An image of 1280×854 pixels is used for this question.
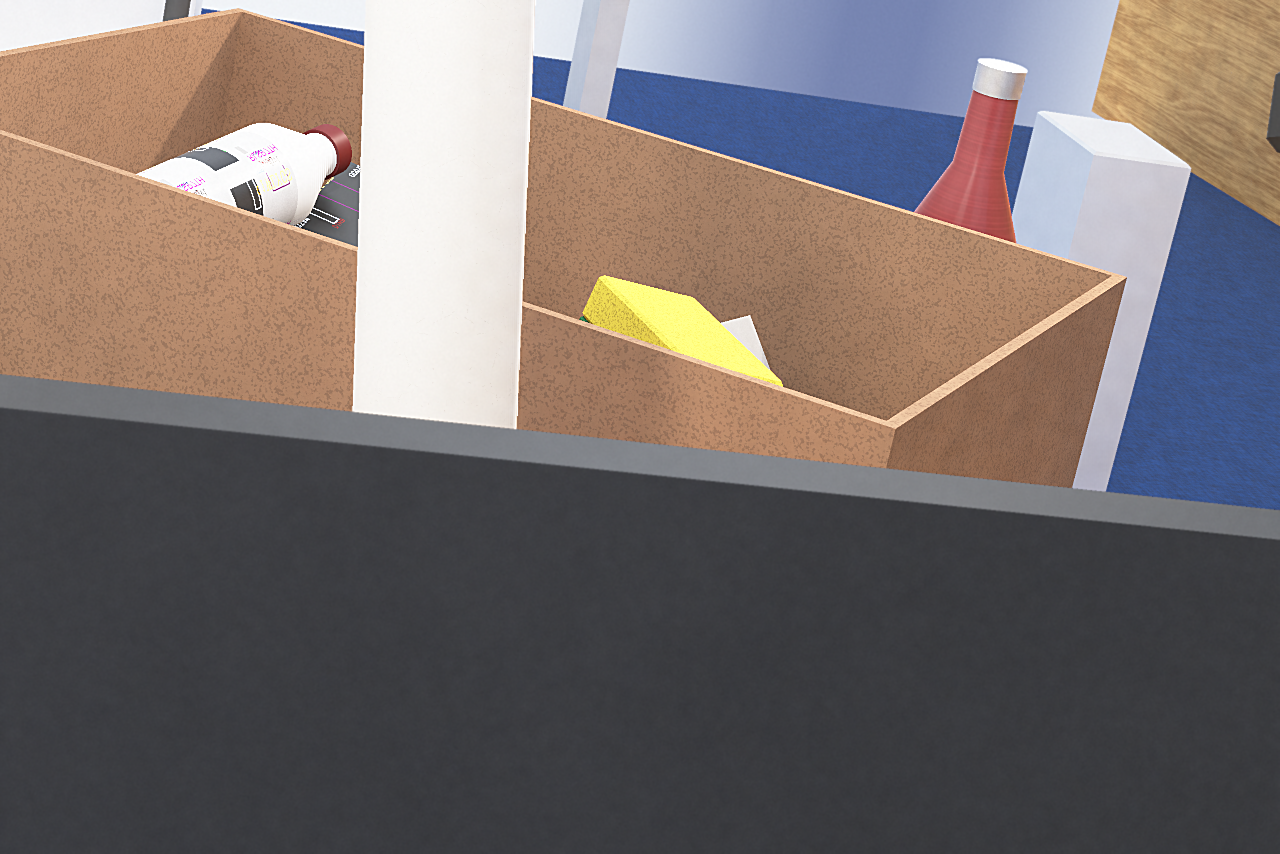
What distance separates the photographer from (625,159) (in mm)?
1857

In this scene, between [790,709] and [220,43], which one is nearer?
[790,709]

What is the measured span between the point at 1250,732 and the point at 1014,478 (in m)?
0.931

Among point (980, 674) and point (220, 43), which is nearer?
point (980, 674)

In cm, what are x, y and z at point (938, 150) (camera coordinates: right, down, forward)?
(61.3, -56.8, 627.8)

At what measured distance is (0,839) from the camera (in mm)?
654

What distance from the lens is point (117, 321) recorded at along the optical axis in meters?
1.559

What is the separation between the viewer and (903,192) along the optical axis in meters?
5.866

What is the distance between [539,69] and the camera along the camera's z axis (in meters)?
6.248

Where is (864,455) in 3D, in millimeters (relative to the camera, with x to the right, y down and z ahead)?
(103, 13, 1406)

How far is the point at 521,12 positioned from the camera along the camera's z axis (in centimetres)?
115.9

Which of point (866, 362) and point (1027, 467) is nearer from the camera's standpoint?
point (1027, 467)

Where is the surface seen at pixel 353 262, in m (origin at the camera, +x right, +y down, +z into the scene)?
(-0.140, -0.080, 1.495)

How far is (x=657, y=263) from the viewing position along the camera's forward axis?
6.115 feet

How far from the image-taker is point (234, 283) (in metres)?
1.525

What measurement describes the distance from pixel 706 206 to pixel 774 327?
0.084 meters

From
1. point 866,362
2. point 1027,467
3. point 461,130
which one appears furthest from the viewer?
point 866,362

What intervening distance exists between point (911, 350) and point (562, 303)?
0.228 m

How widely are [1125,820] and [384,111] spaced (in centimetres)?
53.1

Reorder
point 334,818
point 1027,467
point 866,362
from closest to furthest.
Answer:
point 334,818
point 1027,467
point 866,362

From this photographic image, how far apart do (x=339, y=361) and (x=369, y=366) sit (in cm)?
33.0

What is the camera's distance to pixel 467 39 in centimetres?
114.6

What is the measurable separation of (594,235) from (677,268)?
0.058 meters
